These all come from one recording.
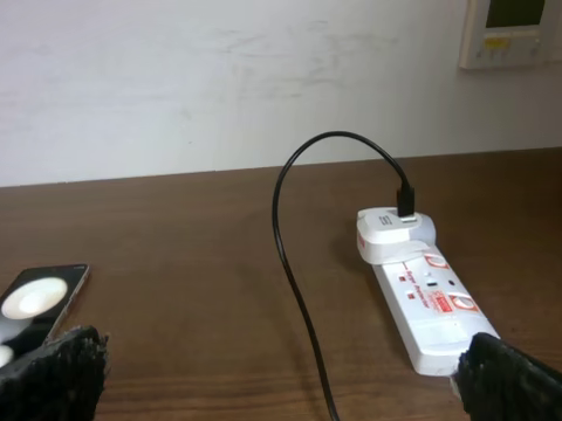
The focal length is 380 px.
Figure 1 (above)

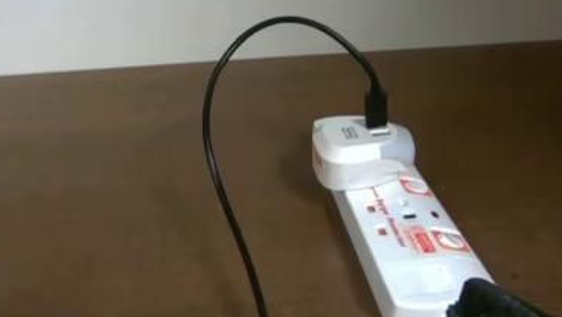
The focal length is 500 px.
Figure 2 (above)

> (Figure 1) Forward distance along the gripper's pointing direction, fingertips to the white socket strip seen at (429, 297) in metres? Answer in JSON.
{"value_m": 0.183}
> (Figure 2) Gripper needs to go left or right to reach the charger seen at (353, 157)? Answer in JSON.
{"value": "right"}
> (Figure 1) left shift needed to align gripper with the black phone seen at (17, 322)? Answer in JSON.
{"value": true}
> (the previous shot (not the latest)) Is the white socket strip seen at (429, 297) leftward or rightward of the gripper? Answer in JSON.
{"value": "right"}
